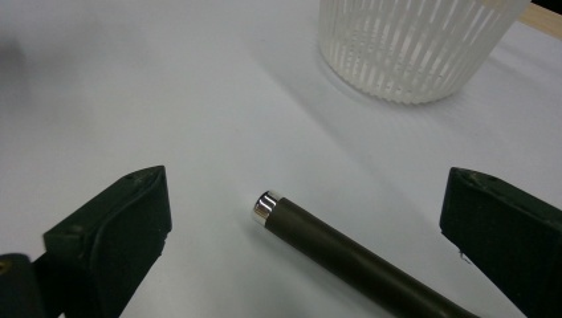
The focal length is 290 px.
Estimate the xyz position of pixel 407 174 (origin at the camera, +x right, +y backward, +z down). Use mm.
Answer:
(79, -178, 10)

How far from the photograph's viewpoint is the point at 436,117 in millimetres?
206

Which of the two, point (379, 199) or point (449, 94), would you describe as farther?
point (449, 94)

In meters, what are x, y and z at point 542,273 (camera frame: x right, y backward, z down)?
(0.058, -0.063, 0.025)

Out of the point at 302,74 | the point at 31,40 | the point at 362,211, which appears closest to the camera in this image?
the point at 362,211

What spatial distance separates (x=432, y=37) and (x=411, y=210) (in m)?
0.10

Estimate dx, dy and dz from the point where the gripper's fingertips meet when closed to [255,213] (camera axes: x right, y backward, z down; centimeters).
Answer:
(-2.2, -3.5, 2.2)

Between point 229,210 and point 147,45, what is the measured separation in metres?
0.19

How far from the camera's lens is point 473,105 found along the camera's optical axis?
212mm

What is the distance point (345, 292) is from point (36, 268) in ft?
0.41

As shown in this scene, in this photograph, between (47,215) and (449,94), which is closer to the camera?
(47,215)

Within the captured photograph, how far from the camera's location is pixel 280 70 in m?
0.24

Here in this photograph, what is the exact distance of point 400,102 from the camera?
0.21 m

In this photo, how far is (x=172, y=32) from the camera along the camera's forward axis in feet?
0.91

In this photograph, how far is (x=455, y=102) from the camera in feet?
0.70

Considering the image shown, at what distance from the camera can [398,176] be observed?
177 millimetres

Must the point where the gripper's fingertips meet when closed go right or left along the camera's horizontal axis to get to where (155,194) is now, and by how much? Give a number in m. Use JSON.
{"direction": "left", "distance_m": 0.042}

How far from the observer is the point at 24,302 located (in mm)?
45

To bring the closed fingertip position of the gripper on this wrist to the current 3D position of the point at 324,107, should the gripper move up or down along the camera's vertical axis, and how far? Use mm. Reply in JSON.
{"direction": "up", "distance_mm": 44}

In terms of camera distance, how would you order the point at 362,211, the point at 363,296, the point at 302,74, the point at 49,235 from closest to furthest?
the point at 49,235
the point at 363,296
the point at 362,211
the point at 302,74

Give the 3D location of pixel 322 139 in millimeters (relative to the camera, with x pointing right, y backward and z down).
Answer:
(29, -195, -13)

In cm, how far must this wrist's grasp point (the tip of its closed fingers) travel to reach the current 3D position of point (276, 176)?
6.7

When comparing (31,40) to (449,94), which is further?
(31,40)

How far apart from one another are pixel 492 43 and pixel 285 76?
140mm

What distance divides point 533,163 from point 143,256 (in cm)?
22.4

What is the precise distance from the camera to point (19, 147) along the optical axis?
0.640 ft

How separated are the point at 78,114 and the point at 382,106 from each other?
0.23 m
